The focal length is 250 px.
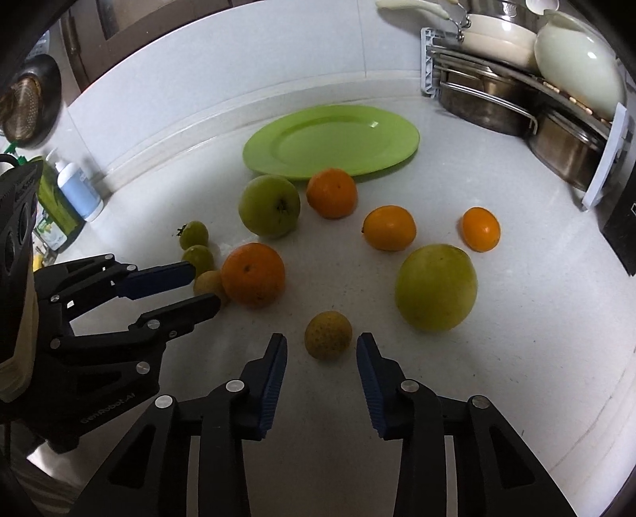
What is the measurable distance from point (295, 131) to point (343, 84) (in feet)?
0.578

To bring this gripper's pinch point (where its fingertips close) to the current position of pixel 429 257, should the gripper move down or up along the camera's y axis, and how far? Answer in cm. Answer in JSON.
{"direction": "up", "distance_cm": 4.4}

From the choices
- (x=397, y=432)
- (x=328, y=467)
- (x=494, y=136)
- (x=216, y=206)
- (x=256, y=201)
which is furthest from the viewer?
(x=494, y=136)

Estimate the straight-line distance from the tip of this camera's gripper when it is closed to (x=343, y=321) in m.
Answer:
0.015

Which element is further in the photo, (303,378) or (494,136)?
(494,136)

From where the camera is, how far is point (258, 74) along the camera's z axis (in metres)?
0.320

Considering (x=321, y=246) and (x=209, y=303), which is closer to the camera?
(x=209, y=303)

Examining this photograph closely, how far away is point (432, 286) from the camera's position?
0.110m

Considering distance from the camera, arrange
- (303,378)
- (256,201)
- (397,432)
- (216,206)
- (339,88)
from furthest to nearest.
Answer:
(339,88) → (216,206) → (256,201) → (303,378) → (397,432)

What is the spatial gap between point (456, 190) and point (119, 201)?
21.11 inches

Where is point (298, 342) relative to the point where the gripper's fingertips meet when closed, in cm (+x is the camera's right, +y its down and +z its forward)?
(-1.6, 0.6, 1.8)

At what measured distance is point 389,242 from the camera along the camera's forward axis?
0.161m

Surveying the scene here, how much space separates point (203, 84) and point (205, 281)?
1.288 ft

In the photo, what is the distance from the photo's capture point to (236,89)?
331 millimetres

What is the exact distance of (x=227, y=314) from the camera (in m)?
0.165

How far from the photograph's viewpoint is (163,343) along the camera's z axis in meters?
0.101

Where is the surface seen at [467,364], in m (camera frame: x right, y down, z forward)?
(0.088, 0.055, 0.121)

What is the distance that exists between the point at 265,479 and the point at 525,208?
319mm

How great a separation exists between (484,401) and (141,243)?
0.332 m

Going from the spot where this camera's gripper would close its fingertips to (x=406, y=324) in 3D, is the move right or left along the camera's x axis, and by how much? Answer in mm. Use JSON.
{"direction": "right", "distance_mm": 51}

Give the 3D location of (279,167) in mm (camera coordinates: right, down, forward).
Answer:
(-46, -113, 241)

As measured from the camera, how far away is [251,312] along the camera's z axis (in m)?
0.163

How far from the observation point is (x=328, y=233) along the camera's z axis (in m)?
0.194

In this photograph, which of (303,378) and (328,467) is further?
(303,378)

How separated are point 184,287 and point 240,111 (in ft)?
1.157

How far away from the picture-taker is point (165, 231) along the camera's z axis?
0.778ft

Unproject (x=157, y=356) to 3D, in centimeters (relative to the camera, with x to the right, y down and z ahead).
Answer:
(-7.9, 4.0, 9.4)
